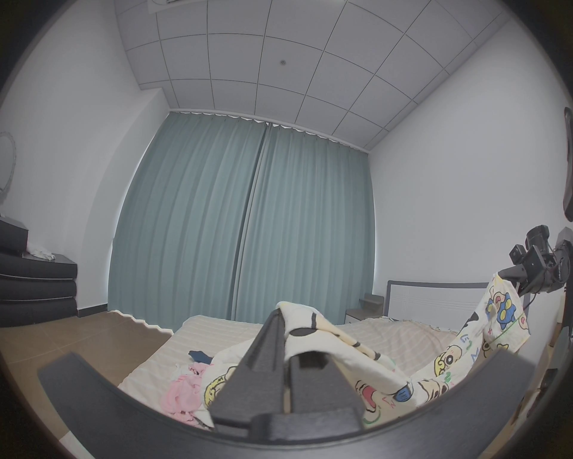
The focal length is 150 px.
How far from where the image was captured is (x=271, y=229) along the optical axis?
1.68 m

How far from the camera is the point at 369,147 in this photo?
7.242 feet

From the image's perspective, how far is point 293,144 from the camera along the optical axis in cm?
201.1

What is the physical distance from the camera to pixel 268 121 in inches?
78.63

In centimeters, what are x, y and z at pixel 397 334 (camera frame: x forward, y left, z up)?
(87.3, -86.8, -80.5)

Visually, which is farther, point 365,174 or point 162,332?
point 365,174

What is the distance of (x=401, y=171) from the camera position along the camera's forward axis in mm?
1600

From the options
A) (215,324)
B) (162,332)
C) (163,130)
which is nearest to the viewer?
(215,324)

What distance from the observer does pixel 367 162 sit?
2287 mm

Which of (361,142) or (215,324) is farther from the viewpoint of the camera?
(361,142)

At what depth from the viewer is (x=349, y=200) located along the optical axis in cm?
201.0

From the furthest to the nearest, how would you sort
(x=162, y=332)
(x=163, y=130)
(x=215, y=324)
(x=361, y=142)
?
(x=361, y=142)
(x=163, y=130)
(x=162, y=332)
(x=215, y=324)

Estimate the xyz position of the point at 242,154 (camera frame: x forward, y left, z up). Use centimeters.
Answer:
(179.4, 52.8, 93.3)

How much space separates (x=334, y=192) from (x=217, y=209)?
148.1cm

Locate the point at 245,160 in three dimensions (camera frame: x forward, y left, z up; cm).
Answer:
(178.7, 48.7, 85.2)

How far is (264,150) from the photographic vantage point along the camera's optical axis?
187.5 centimetres

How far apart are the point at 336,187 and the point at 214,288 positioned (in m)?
1.91

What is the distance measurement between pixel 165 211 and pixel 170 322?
1.21m

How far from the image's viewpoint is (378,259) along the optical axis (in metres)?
1.84

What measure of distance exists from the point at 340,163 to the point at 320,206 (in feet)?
2.77

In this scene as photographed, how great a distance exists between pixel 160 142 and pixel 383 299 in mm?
3528

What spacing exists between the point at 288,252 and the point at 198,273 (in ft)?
3.20
